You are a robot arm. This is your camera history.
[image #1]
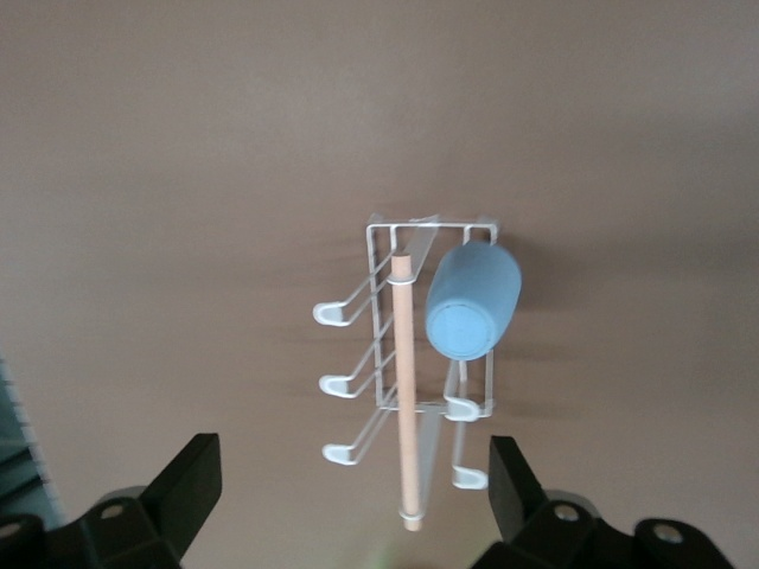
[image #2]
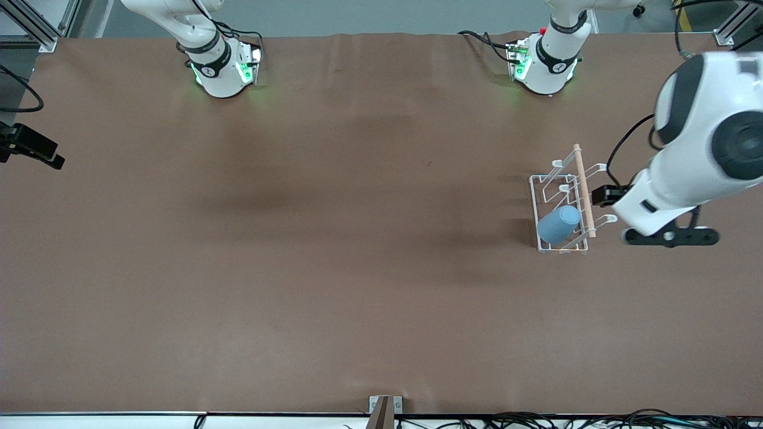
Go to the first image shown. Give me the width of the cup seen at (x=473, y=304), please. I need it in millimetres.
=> Probably around 69 mm.
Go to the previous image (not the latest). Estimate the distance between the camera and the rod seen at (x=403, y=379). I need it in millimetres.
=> Depth: 349 mm.
